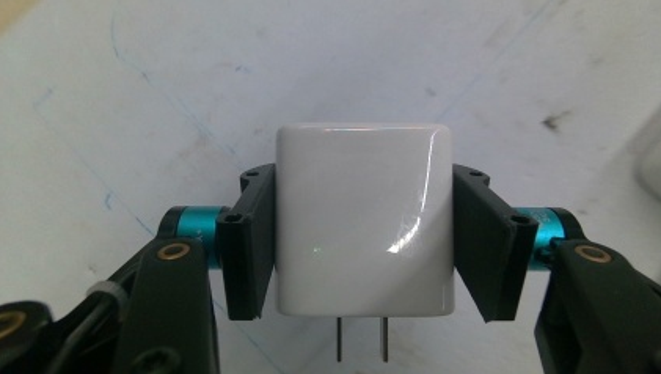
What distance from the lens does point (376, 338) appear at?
149 mm

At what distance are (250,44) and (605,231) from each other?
0.630 feet

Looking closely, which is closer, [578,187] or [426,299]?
[426,299]

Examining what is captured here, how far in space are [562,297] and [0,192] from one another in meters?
0.238

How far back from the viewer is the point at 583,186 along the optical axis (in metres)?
0.155

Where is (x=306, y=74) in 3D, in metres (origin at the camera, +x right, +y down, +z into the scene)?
(-0.012, -0.057, 0.173)

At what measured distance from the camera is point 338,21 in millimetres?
178

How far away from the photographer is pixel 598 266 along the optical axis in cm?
6.6

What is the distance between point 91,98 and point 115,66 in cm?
2.1

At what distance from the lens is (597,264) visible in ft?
0.218

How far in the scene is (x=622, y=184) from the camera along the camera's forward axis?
15.5 centimetres

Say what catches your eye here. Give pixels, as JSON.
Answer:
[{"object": "white charger", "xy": [365, 219]}]

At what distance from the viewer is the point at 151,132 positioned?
0.567 feet

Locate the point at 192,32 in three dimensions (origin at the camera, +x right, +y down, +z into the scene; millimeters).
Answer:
(-74, -83, 181)

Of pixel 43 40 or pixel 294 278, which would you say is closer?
pixel 294 278

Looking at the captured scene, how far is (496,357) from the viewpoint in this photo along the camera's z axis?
0.145 meters

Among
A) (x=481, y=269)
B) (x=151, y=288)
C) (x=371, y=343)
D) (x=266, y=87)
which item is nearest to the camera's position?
(x=151, y=288)

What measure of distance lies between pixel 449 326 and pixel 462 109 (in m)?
0.101
